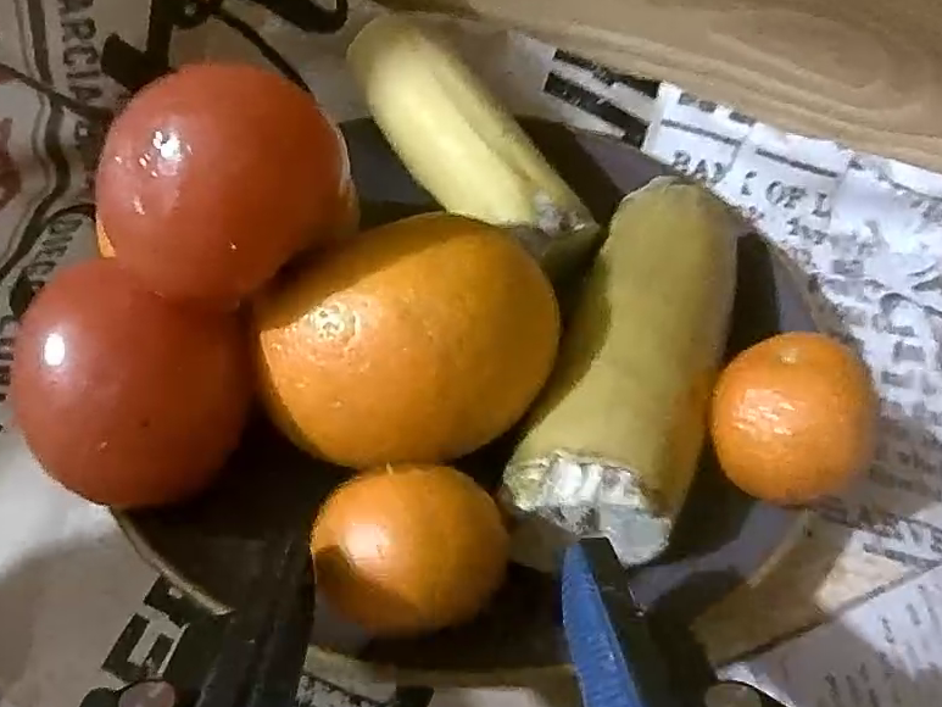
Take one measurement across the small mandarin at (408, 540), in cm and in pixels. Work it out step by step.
True span ≈ 2.9 cm
Opposite edges: (395, 469), (426, 633)
Span in pixels = √((426 - 395)² + (633 - 469)²) = 167 px
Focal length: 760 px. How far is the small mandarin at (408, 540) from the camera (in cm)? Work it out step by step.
Distance from the camera = focal length · true span / span in pixels = 760 · 2.9 / 167 = 13.2 cm
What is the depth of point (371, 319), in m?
0.131
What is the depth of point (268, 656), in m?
0.088
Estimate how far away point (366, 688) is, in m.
0.148
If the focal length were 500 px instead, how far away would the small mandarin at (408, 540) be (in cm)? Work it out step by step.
Distance from the camera = focal length · true span / span in pixels = 500 · 2.9 / 167 = 8.7 cm
